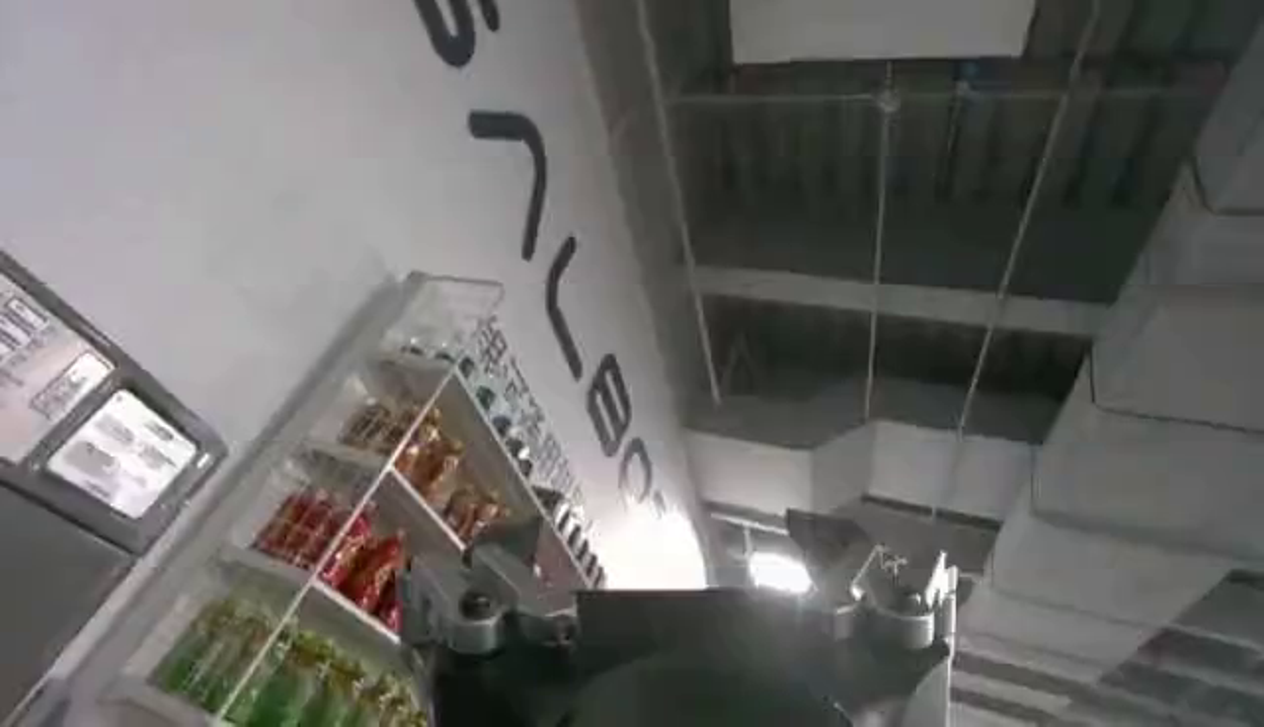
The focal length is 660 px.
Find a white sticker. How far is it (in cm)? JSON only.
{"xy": [125, 455], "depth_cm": 60.5}
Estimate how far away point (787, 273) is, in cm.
405.0
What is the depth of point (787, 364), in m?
5.53
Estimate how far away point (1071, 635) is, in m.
5.26
